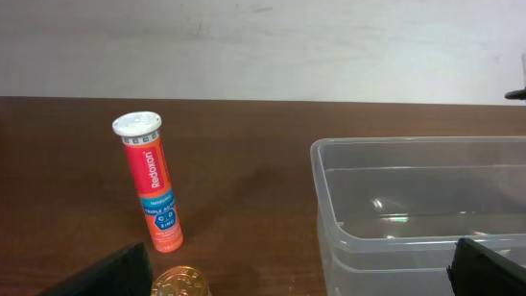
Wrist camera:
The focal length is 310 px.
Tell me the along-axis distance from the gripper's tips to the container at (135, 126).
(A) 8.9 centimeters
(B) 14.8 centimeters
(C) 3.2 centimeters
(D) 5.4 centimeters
(B)
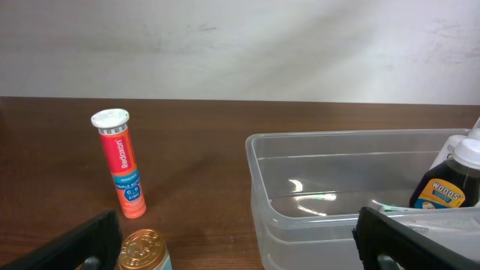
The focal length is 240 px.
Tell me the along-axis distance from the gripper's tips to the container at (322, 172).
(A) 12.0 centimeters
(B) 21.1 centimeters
(B)
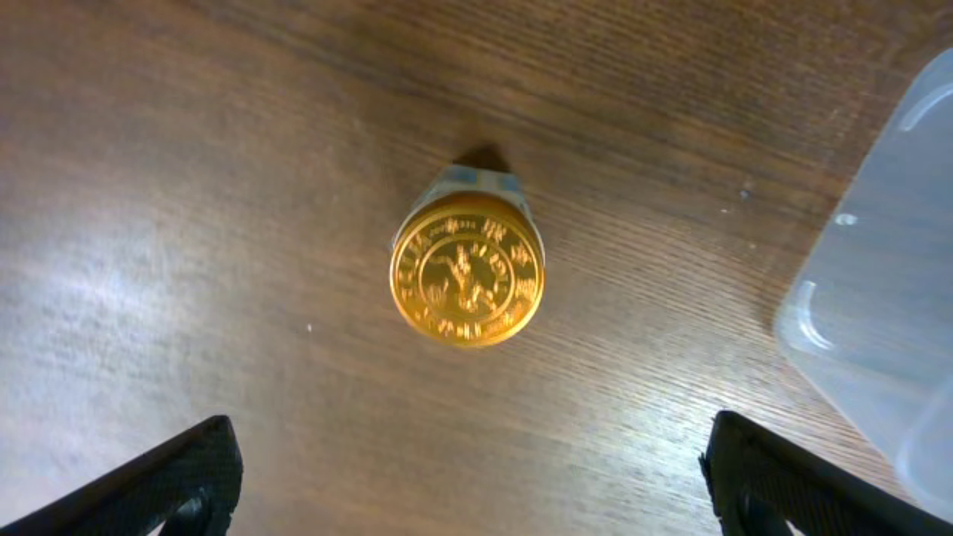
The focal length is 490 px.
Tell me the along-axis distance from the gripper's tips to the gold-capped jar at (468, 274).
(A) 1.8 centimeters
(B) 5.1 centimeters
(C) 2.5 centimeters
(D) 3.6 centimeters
(D)
